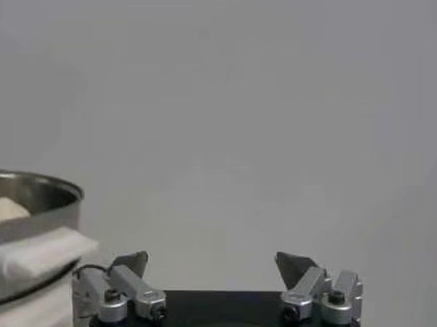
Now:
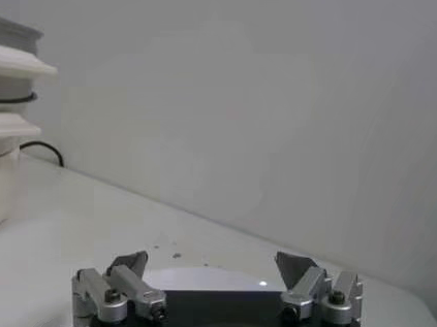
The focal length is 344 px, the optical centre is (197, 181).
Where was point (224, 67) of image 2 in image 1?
[259, 177]
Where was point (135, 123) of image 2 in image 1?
[177, 236]
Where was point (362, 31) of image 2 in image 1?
[396, 131]
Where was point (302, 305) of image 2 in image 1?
on the gripper
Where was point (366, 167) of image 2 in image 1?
[430, 269]
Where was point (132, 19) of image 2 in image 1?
[164, 139]
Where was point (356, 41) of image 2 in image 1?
[393, 141]
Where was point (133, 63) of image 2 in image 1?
[169, 180]
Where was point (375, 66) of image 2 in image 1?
[418, 164]
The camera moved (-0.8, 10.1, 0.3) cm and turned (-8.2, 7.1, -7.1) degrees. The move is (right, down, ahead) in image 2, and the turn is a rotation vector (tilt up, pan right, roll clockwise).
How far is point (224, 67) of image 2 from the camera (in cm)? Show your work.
Match in image 1: (259, 177)
Lens distortion: small
Without the rotation = (259, 177) rotated by (8.2, -7.1, 7.1) degrees = (219, 133)
Disparity in y = 133 - 67 = 66 px
Pixels from centre = 133 - 181 = -48 px
Depth = (focal length * move down - pixels from centre * move ahead) / disparity = (344 * 10.1 - (-48) * 0.3) / 66 = (3474.4 - (-14.4)) / 66 = 3488.8 / 66 = 52.9 cm
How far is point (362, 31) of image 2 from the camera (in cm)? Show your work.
Match in image 1: (396, 131)
Lens distortion: small
Without the rotation = (396, 131) rotated by (8.2, -7.1, 7.1) degrees = (354, 106)
Disparity in y = 106 - 31 = 75 px
Pixels from centre = 106 - 181 = -75 px
Depth = (focal length * move down - pixels from centre * move ahead) / disparity = (344 * 10.1 - (-75) * 0.3) / 75 = (3474.4 - (-22.5)) / 75 = 3496.9 / 75 = 46.6 cm
